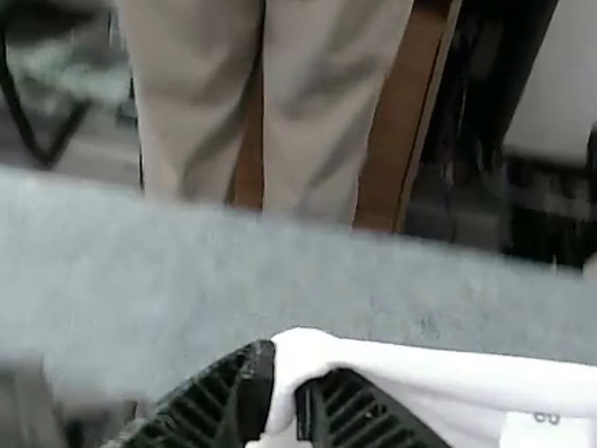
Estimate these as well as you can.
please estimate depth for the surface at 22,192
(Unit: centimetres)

Approximately 49.1 centimetres

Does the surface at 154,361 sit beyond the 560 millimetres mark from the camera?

No

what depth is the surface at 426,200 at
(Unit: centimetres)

Approximately 140.8 centimetres

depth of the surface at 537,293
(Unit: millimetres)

Approximately 404 millimetres

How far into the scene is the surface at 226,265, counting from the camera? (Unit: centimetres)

Approximately 42.9 centimetres

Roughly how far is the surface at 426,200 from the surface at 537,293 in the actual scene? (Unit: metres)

Approximately 1.018 metres

